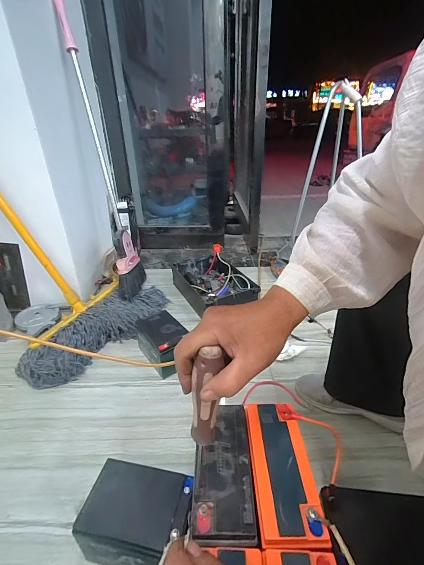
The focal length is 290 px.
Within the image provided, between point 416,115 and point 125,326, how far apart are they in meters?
0.840

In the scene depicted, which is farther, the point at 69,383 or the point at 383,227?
the point at 69,383

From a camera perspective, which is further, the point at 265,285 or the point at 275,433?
the point at 265,285

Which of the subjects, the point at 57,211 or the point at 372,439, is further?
the point at 57,211

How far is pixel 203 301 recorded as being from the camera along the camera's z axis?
1059mm

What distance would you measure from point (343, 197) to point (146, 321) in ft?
2.031

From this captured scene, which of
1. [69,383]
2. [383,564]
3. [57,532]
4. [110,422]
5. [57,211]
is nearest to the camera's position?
[383,564]

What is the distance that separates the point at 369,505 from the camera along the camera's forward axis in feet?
1.361

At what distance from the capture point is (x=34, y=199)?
3.627 ft

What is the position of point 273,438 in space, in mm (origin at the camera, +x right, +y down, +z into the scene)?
(91, 232, 428)

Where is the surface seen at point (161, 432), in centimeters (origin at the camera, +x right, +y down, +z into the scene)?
(-11.1, 32.9, 63.0)

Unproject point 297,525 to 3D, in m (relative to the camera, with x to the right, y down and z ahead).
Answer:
(0.099, 0.282, 0.334)

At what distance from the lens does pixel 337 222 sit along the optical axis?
33.0 centimetres

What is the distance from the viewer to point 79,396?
0.719 meters

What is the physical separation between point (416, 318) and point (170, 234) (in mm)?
1426

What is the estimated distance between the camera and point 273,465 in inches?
15.55

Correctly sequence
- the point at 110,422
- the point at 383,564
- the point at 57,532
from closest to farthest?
the point at 383,564 < the point at 57,532 < the point at 110,422

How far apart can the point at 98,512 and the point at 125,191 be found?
1.275 m

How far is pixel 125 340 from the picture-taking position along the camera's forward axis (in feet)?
2.937

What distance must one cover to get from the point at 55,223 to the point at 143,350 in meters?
0.727

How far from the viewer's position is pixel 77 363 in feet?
2.576

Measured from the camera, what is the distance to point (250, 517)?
34.2cm

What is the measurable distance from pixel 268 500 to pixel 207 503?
0.250 ft
